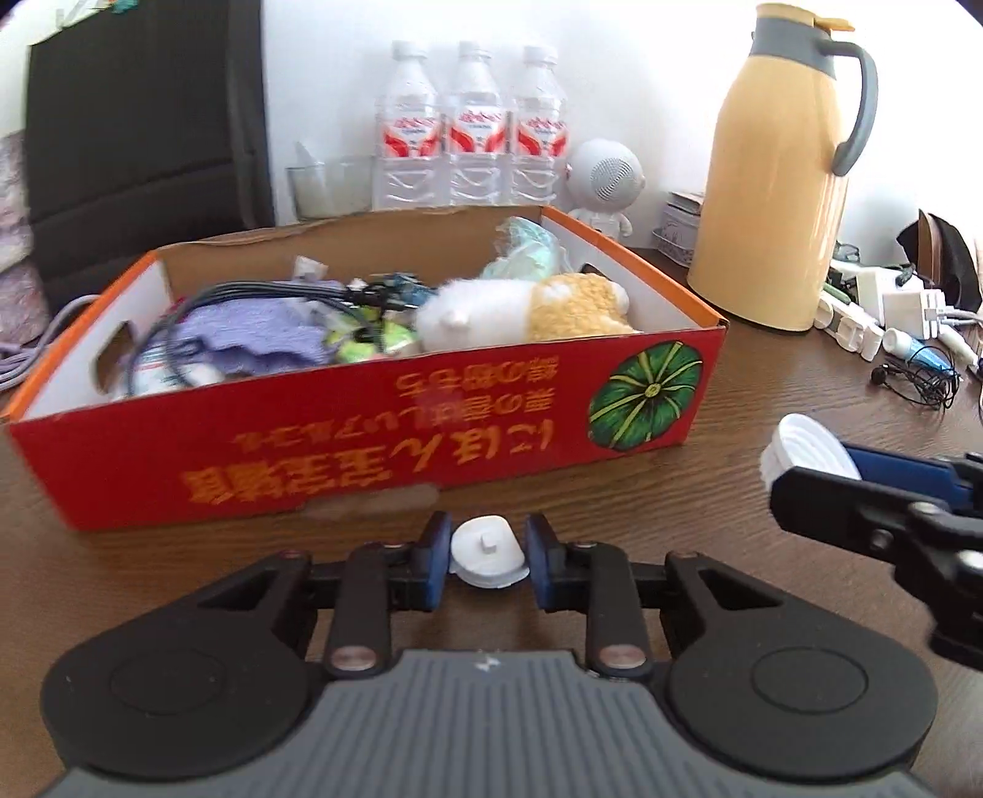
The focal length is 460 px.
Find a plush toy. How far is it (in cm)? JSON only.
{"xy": [469, 314], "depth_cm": 23.9}
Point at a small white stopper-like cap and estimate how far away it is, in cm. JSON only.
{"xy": [800, 441], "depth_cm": 11.9}
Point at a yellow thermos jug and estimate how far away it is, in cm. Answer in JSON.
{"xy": [783, 159], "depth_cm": 28.0}
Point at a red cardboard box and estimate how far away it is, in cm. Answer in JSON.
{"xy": [261, 444], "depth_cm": 15.3}
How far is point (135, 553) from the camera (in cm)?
15.2
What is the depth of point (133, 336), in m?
0.238
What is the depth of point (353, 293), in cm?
27.6
